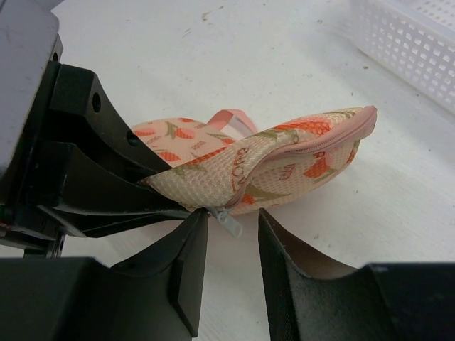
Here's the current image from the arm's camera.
Q: Is the gripper to the left or right of the white lattice basket located at column 407, row 35 in the image?
A: Left
Q: To reach the white lattice basket located at column 407, row 35, which is stationary, would the bag located at column 226, row 175 move closer to the camera or farther from the camera?
A: Farther
Q: Vertical direction only, in the image: which way is the white lattice basket located at column 407, row 35 from the bag located at column 226, row 175, up or down?
A: Up
Q: The bag located at column 226, row 175 stays where it is. Does the white lattice basket located at column 407, row 35 need to be moved left or right to reach it?
A: Left
